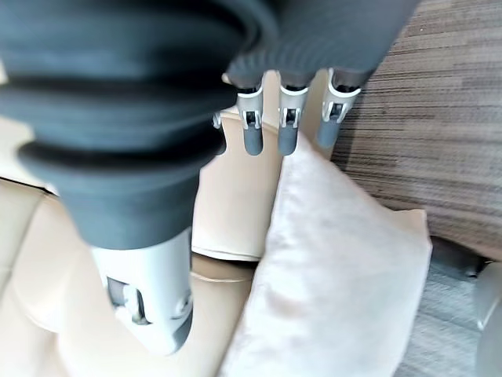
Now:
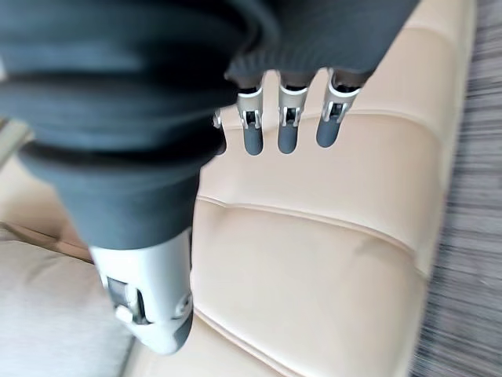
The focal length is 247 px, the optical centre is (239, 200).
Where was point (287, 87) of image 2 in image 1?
on the gripper
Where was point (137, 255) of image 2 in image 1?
on the gripper
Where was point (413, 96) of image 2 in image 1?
out of view
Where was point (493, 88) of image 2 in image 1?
out of view
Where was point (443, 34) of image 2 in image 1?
out of view
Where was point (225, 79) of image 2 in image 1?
on the gripper
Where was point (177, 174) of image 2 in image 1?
on the gripper
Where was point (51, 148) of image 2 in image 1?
on the gripper
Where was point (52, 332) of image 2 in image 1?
out of view
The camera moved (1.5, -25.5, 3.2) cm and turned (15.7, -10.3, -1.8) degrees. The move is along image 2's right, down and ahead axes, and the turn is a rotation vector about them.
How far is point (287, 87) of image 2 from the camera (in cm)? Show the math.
Match in image 1: it moves with the camera, so can't triangulate
Depth ≈ 13.4 cm
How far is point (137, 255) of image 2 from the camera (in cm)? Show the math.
Match in image 1: it moves with the camera, so can't triangulate
Depth ≈ 6.8 cm
